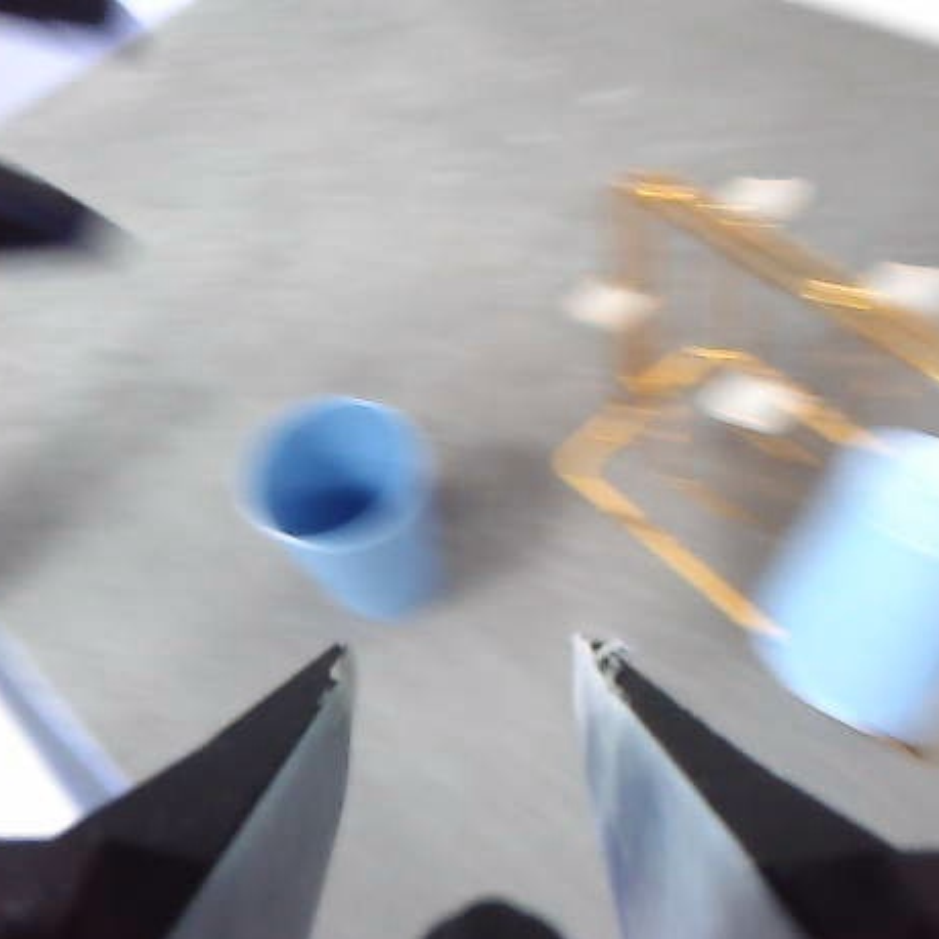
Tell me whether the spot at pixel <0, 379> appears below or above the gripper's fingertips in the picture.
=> In the picture, the spot at pixel <0, 379> is above the gripper's fingertips.
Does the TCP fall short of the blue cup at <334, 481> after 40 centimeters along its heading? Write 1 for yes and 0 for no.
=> 0
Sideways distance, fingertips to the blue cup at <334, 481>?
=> It comes to 3.0 inches to the left.
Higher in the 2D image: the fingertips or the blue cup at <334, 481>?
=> The blue cup at <334, 481> is higher in the 2D image.
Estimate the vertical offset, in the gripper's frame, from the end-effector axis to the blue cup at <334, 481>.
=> It's 4.0 inches down in the gripper's frame.
